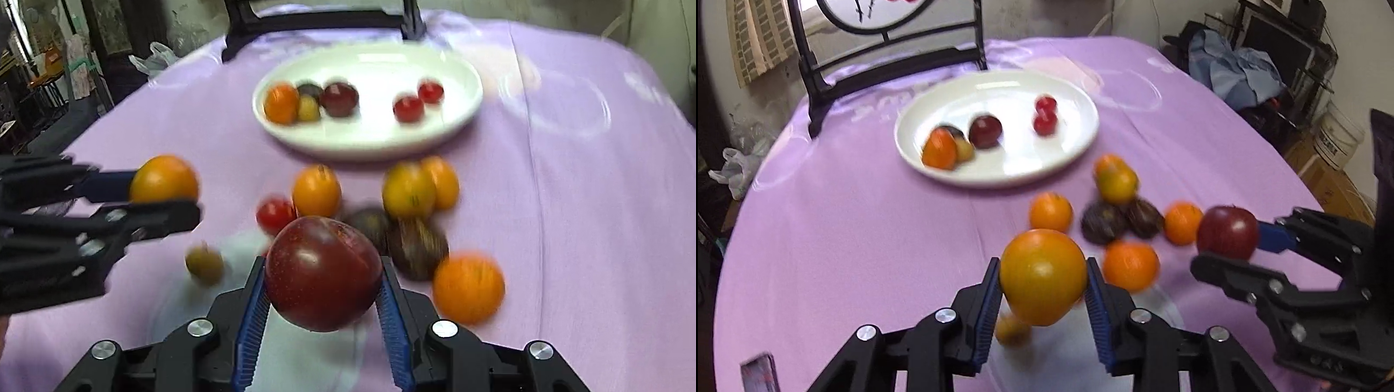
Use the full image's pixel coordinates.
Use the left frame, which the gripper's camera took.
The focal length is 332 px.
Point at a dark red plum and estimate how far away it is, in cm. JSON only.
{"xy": [323, 273], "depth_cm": 9.7}
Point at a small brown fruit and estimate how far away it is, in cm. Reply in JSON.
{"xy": [204, 263], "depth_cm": 22.1}
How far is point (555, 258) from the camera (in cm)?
18.6
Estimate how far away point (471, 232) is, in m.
0.223
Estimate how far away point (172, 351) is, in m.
0.064
